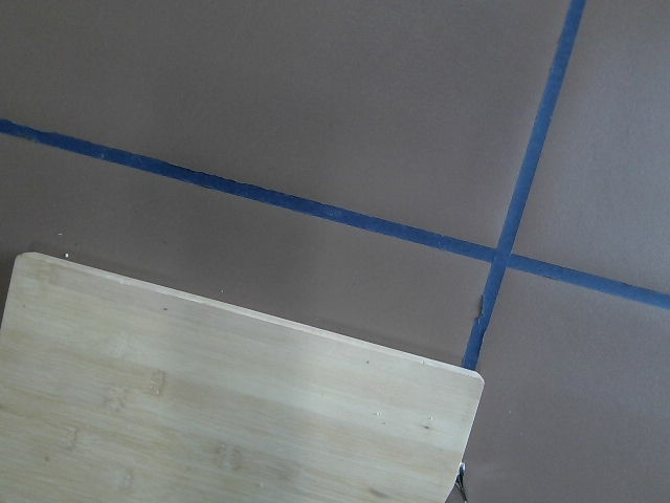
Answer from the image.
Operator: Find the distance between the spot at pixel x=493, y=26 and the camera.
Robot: That's 32.4 centimeters.
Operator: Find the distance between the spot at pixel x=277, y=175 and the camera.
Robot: That's 33.5 centimeters.
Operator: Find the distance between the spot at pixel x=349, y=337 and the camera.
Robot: That's 33.7 centimeters.
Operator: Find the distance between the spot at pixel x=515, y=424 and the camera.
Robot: That's 34.4 centimeters.
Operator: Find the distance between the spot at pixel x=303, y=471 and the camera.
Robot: That's 33.3 centimeters.
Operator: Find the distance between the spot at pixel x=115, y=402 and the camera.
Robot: That's 33.0 centimeters.
